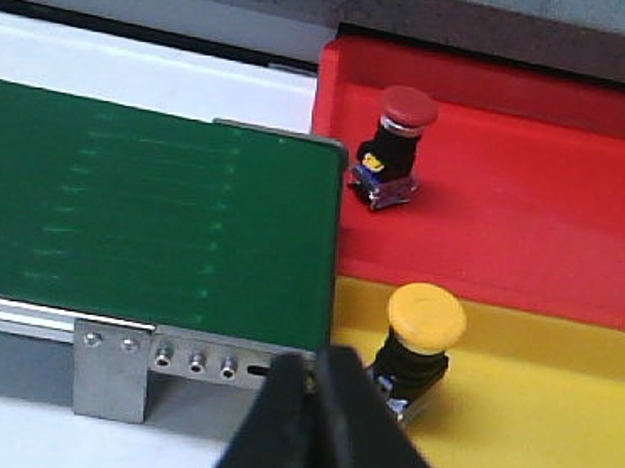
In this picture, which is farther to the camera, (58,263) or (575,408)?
(575,408)

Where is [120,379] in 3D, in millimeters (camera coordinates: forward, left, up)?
(378, 86, -65)

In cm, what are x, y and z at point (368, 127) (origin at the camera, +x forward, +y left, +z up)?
(60.4, -4.1, 7.8)

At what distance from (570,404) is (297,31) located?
1.094 ft

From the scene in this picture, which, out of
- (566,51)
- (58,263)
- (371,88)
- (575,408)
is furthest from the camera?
(371,88)

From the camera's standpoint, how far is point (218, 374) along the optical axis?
14.37 inches

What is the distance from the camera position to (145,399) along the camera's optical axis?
40.1 centimetres

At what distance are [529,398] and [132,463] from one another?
0.691 feet

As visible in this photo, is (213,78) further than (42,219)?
Yes

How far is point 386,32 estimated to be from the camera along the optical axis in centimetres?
62.2

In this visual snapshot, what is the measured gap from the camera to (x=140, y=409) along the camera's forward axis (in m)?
0.394

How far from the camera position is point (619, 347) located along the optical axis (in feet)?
1.514

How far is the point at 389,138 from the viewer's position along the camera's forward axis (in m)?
0.506

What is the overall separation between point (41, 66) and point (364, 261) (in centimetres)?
27.8

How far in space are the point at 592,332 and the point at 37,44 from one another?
43.1 cm

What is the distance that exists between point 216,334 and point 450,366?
0.515ft

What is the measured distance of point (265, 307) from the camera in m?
0.376

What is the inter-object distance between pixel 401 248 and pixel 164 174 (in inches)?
6.58

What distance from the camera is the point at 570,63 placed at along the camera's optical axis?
60.5cm

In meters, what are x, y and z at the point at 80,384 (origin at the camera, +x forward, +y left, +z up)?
(0.384, 0.106, -0.068)

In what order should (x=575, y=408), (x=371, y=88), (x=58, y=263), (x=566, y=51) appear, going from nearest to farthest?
(x=58, y=263) < (x=575, y=408) < (x=566, y=51) < (x=371, y=88)

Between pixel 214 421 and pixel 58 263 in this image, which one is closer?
pixel 58 263

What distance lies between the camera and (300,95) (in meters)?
0.626
